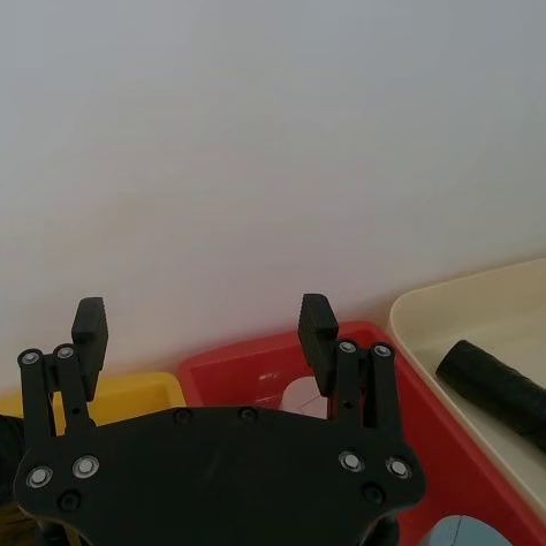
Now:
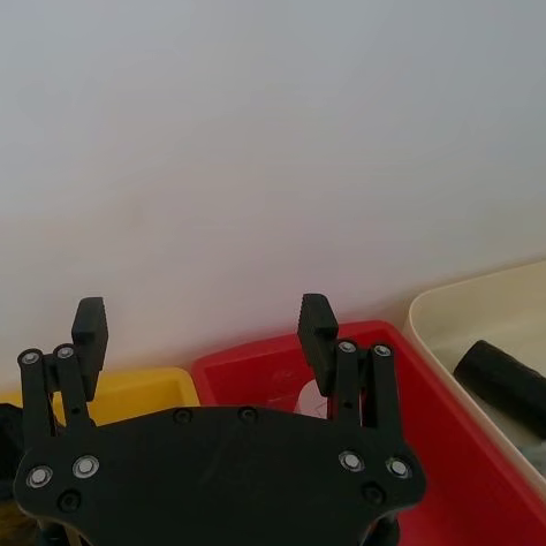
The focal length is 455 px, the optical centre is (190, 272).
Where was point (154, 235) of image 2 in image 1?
[139, 240]
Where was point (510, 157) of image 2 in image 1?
[488, 160]
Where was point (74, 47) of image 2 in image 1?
[55, 56]
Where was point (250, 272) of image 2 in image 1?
[234, 276]
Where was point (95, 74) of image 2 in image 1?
[76, 82]
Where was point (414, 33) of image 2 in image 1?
[392, 41]
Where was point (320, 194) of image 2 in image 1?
[303, 198]
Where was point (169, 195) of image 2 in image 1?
[153, 201]
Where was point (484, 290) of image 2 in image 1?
[464, 291]
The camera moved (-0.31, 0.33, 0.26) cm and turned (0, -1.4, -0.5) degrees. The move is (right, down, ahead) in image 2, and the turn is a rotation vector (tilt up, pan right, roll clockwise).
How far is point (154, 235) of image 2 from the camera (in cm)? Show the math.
In image 1: (139, 240)
Lens distortion: small
Without the rotation = (139, 240) rotated by (0, 1.4, 0.5) degrees = (151, 240)
Parallax in y = 240 - 235 = 5 px, too small to triangulate
Depth: about 29.2 cm
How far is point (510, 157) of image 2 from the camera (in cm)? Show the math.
In image 1: (488, 160)
Lens distortion: too large to triangulate
Depth: about 39.2 cm
